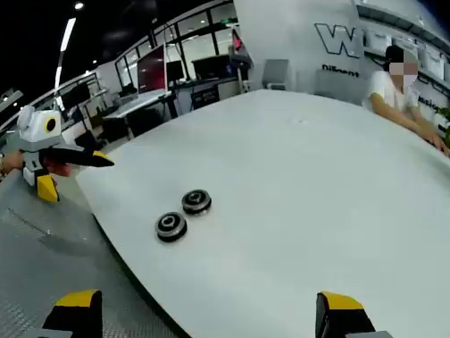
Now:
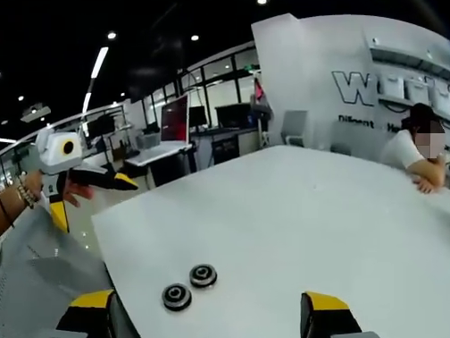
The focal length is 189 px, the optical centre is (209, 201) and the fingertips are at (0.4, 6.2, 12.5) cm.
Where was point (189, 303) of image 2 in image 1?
[185, 231]
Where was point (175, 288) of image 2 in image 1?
[168, 216]
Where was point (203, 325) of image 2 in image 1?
[201, 254]
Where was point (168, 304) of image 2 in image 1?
[161, 234]
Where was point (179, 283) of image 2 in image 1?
[171, 212]
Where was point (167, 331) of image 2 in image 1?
[163, 265]
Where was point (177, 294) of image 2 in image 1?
[170, 222]
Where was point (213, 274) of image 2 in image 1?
[207, 199]
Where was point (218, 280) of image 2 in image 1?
[212, 204]
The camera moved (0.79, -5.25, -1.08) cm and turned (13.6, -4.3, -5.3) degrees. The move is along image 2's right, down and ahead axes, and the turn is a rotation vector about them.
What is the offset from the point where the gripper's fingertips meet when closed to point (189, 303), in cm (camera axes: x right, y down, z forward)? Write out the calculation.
In image 1: (185, 231)
Lens distortion: too large to triangulate
Depth ~ 24.2 cm
Right of the camera ~ -2.9 cm
Down from the camera ~ 14.5 cm
From the fingertips = (right, down, depth) - fingertips = (-2.9, 14.5, 24.2) - (0.4, 6.2, 12.5) = (-3.3, 8.3, 11.7) cm
Between the fingers? no
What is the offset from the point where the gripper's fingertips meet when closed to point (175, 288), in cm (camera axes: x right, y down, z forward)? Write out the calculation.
In image 1: (168, 216)
Lens distortion: too large to triangulate
Depth ~ 25.1 cm
Right of the camera ~ -5.0 cm
Down from the camera ~ 12.5 cm
From the fingertips = (right, down, depth) - fingertips = (-5.0, 12.5, 25.1) - (0.4, 6.2, 12.5) = (-5.4, 6.3, 12.6) cm
Between the fingers? no
